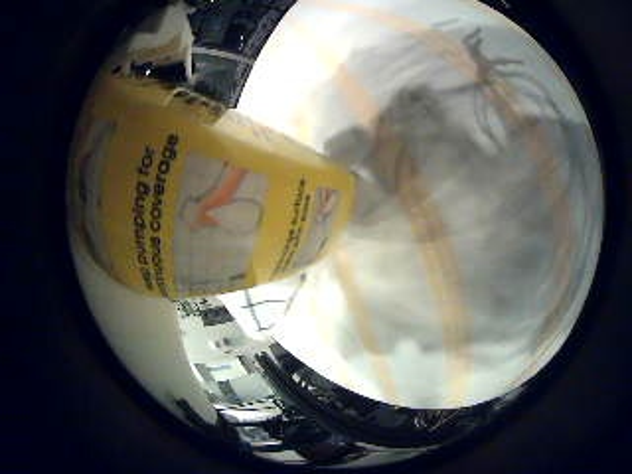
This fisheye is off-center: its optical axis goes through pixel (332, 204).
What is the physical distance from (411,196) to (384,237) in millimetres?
26

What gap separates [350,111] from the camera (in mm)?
93

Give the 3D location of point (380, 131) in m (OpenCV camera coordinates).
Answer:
(0.024, -0.036, 0.079)

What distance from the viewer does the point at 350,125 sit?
3.66 inches

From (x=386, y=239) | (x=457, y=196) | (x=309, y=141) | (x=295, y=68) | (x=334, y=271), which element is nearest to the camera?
(x=457, y=196)

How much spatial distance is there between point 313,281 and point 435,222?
0.109 meters

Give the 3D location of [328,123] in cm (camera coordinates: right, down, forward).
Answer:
(-0.6, -5.5, 10.7)

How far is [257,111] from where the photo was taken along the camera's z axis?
0.244 metres

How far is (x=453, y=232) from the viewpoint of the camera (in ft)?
0.172

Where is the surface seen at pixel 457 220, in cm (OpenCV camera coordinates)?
(5.1, 1.0, 5.2)

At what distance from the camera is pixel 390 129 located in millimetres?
75

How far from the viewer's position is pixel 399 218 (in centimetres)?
7.0

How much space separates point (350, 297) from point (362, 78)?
152 mm

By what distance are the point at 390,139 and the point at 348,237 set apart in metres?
0.064

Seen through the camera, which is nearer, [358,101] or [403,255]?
[403,255]

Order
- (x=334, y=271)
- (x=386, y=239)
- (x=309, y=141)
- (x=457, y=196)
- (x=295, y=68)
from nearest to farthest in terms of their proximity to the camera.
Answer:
(x=457, y=196) < (x=386, y=239) < (x=334, y=271) < (x=309, y=141) < (x=295, y=68)

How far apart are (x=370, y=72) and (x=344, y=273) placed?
0.455 feet

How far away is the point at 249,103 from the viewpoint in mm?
317

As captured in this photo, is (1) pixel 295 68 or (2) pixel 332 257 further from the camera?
(1) pixel 295 68

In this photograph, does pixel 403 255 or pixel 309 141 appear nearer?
pixel 403 255

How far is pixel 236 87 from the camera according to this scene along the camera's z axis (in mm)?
3161

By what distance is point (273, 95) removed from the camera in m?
0.194

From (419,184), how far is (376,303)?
2.87 inches
